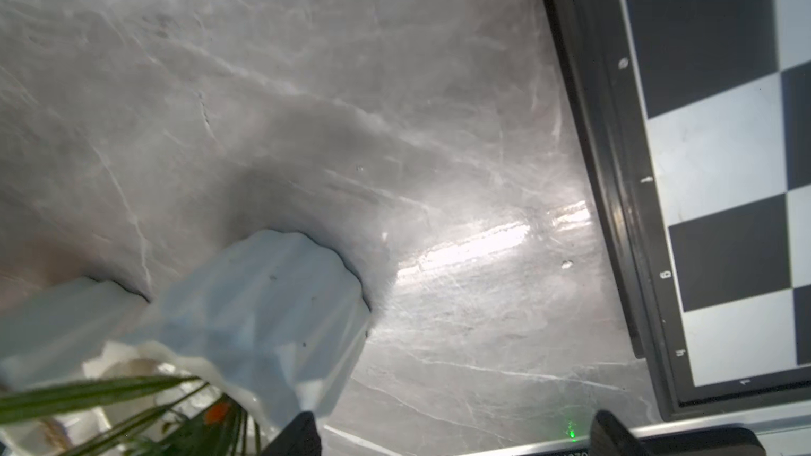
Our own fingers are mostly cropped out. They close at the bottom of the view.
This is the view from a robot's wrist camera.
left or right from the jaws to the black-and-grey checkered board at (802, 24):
right
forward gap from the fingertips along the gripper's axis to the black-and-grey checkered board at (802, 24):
0.05 meters
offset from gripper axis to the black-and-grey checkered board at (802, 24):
0.09 meters to the right, 0.09 meters up
